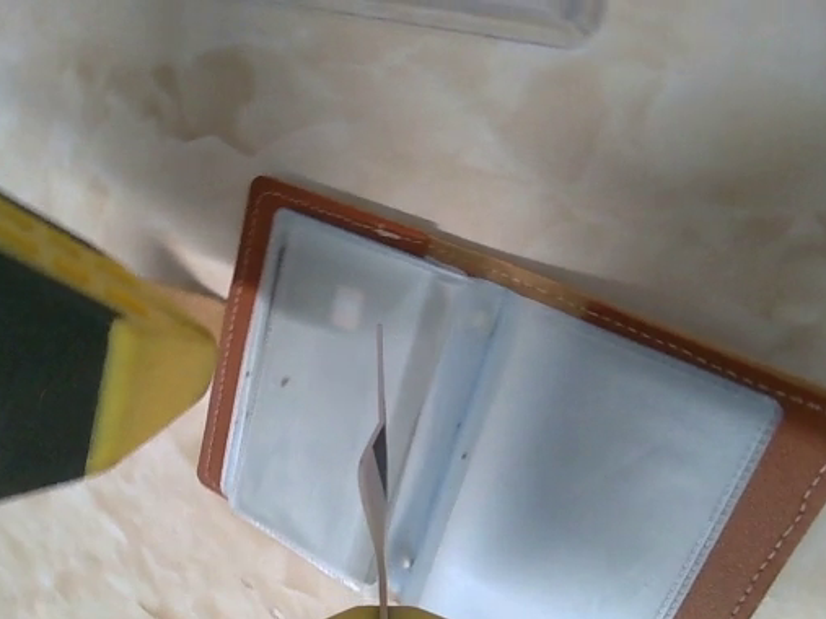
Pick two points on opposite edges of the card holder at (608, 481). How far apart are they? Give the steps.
Real size ~ 15.9 cm
Edge pixels: (226, 314), (772, 577)
Apparent size = sqrt((772 - 226)**2 + (577 - 314)**2) = 606 px
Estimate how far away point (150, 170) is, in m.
0.206
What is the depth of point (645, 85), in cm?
13.4
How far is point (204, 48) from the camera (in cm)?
18.6
